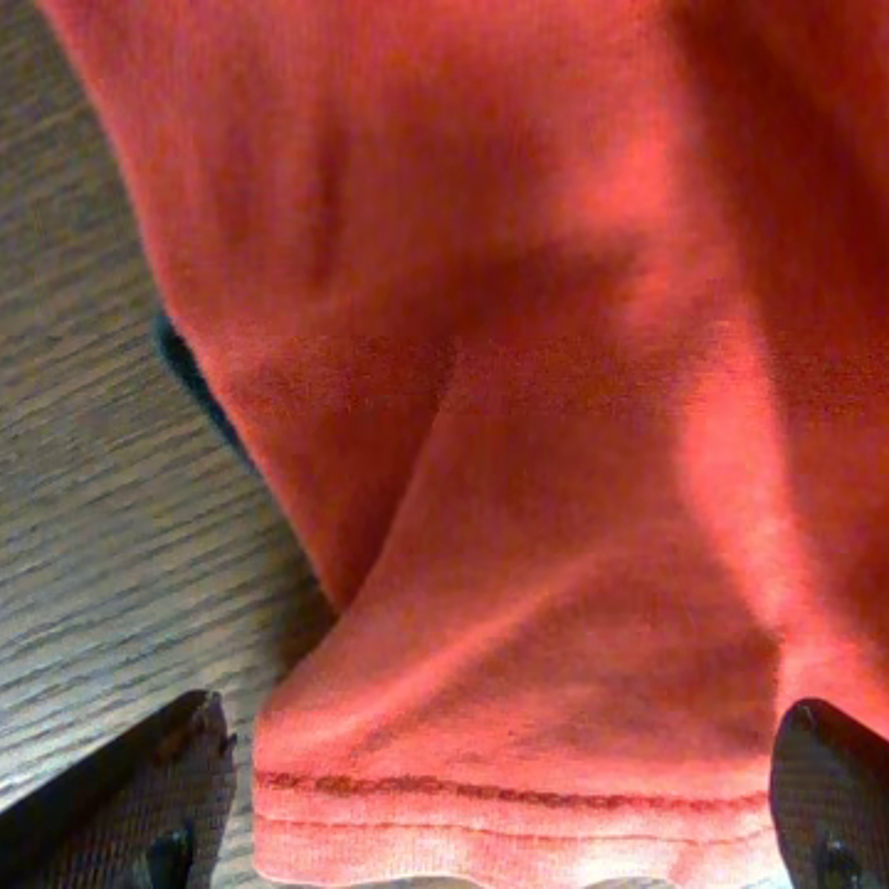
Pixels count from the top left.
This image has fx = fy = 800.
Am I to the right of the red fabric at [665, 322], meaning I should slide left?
No

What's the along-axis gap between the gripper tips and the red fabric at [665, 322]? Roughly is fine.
That'd be 0.01 m.

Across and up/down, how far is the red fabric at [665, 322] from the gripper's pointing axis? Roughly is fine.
Go 0.02 m to the right and 0.05 m up.

